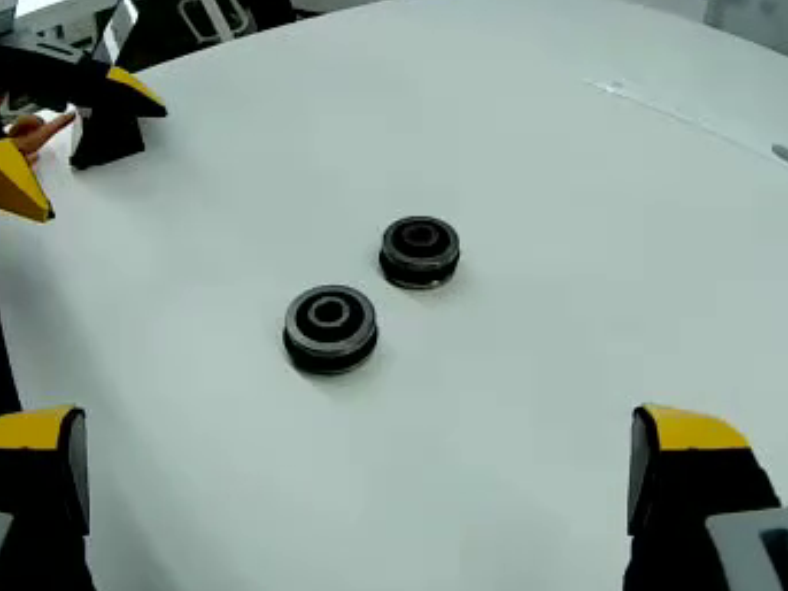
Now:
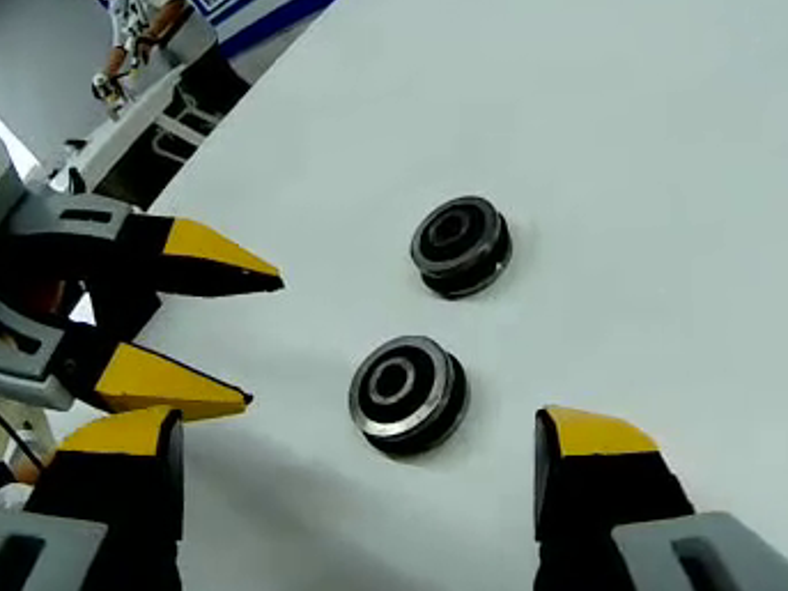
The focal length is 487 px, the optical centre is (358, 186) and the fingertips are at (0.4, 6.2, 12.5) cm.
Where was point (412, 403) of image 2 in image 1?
[334, 335]
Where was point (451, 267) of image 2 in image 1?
[405, 262]
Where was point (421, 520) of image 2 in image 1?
[296, 420]
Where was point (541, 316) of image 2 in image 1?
[458, 332]
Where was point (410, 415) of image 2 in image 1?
[328, 342]
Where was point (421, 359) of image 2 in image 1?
[356, 310]
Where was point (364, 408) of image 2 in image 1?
[298, 317]
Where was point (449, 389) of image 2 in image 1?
[363, 342]
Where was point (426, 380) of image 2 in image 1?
[352, 326]
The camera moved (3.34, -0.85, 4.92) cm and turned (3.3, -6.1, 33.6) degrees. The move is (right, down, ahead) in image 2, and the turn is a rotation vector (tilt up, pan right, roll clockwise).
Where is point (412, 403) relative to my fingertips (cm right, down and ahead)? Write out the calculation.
Same point in image 1: (334, 335)
Lens distortion: large, but it mostly cancels out here
Corrected for the turn = (334, 335) rotated by (-3.3, 6.1, -33.6) degrees = (480, 339)
Shift in x = 480 - 412 = 68 px
Pixels from centre = 480 - 358 = 122 px
Depth = (focal length · move right - pixels from centre · move ahead) / shift = (487 · 3.34 - 122 · 4.92) / 68 = (1626.58 - 600.24) / 68 = 1026.34 / 68 = 15.1 cm
Right of the camera ≈ 1.8 cm
Down from the camera ≈ 7.2 cm
Offset = (right, down, depth) - fingertips = (1.8, 7.2, 15.1) - (0.4, 6.2, 12.5) = (1.4, 1.0, 2.6) cm
Between the fingers? no
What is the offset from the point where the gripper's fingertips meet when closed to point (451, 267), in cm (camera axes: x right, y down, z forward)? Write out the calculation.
Same point in image 1: (405, 262)
Lens distortion: small
Corrected for the turn = (405, 262) rotated by (-3.3, 6.1, -33.6) degrees = (499, 236)
Shift in x = 499 - 451 = 48 px
Pixels from centre = 499 - 358 = 141 px
Depth = (focal length · move right - pixels from centre · move ahead) / shift = (487 · 3.34 - 141 · 4.92) / 48 = (1626.58 - 693.72) / 48 = 932.86 / 48 = 19.4 cm
Right of the camera = (x - centre x) · depth / focal length = (451 - 358) · 19.4 / 487 = 3.7 cm
Down from the camera = (y - centre y) · depth / focal length = (267 - 186) · 19.4 / 487 = 3.2 cm
Offset = (right, down, depth) - fingertips = (3.7, 3.2, 19.4) - (0.4, 6.2, 12.5) = (3.3, -3.0, 6.9) cm
Between the fingers? no
